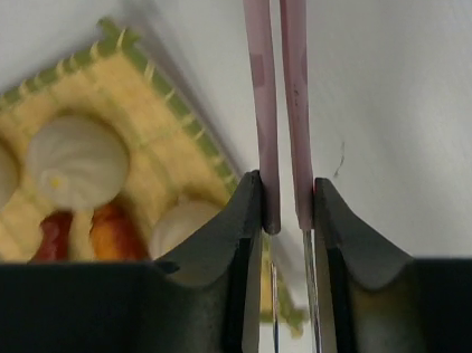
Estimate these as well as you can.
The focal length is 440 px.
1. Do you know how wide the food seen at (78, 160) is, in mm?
The food seen at (78, 160): about 57 millimeters.
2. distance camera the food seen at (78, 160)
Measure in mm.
Close to 247 millimeters.
